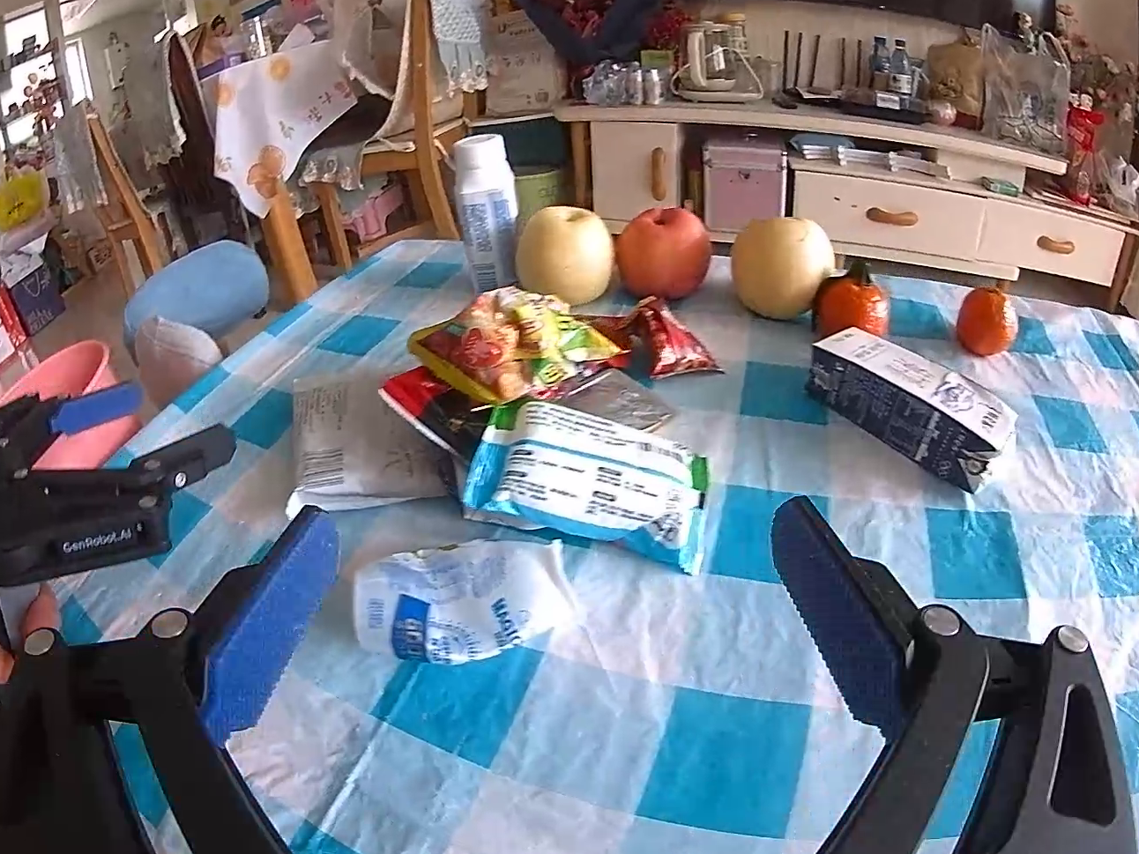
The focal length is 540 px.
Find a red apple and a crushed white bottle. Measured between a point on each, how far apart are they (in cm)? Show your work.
Red apple: at (661, 251), depth: about 39.4 cm
Crushed white bottle: at (485, 192), depth: about 40.9 cm
Gap in the image plane: about 14.3 cm
Depth gap = 40.9 - 39.4 = 1.5 cm
Total distance = sqrt(gap in the image plane^2 + depth gap^2) = sqrt(14.3^2 + 1.5^2) = 14.4 cm
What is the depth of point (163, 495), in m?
0.147
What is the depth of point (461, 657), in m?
0.182
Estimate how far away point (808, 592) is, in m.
0.089
